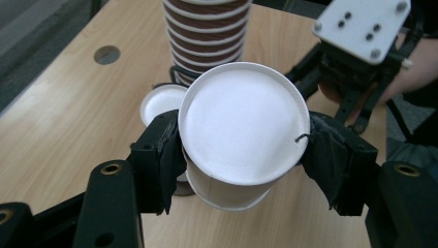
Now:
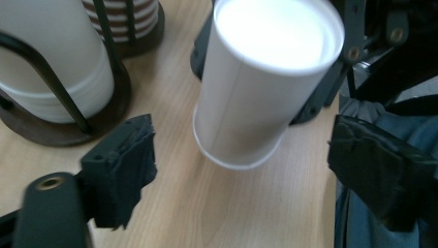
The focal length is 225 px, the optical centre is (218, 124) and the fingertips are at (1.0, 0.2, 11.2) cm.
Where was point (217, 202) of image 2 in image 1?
[283, 242]
